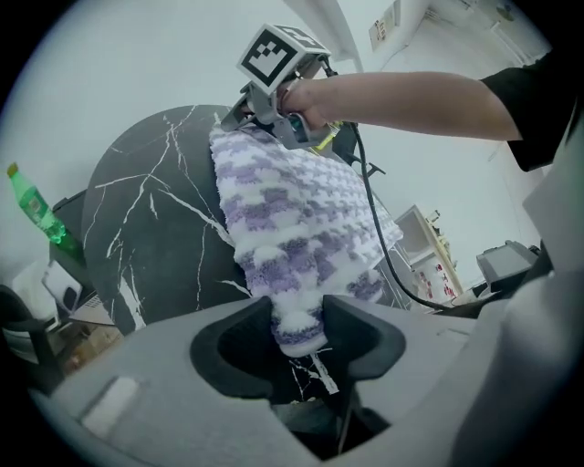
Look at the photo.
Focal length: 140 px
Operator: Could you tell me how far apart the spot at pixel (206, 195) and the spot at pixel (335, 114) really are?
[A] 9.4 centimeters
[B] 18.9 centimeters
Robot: [B]
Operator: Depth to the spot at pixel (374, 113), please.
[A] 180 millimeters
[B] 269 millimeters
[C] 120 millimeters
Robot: [C]
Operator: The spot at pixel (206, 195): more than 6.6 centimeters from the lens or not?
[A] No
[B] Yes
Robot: [B]
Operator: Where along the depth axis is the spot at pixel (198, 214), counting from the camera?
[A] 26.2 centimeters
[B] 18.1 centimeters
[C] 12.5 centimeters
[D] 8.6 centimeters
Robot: [C]
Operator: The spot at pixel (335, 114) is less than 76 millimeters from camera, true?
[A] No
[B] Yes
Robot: [A]
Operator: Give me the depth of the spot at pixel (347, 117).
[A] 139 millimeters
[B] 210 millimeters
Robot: [A]
